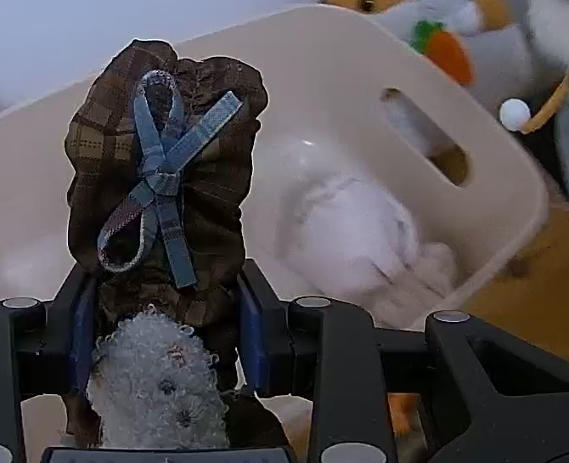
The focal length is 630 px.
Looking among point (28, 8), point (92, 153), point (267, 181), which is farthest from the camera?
point (267, 181)

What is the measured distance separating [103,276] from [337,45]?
350 millimetres

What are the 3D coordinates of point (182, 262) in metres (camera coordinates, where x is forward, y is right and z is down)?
(0.122, -0.020, 0.006)

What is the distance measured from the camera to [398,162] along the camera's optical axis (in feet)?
1.462

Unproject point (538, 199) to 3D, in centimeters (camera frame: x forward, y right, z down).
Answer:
(33.0, 14.1, -1.3)

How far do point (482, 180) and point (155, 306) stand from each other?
30.1cm

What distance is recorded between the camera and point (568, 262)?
0.473m

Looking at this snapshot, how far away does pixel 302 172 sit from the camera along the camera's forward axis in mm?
470

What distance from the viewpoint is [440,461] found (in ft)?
0.222

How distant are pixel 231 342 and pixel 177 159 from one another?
39 millimetres

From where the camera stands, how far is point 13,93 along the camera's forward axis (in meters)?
0.379

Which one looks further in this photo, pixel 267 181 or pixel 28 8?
pixel 267 181

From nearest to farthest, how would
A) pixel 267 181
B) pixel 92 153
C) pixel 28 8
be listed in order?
pixel 92 153, pixel 28 8, pixel 267 181

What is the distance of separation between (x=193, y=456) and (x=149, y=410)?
53 millimetres

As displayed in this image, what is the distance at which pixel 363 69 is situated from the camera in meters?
0.436

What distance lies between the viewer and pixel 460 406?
0.081 meters

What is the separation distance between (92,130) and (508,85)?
0.424 m

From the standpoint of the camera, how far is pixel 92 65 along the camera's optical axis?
413mm

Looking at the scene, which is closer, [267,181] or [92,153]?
[92,153]

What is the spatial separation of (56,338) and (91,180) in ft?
0.111

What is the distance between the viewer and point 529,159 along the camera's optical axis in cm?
34.7

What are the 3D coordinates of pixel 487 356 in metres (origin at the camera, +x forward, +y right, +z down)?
(0.095, 0.032, 0.020)
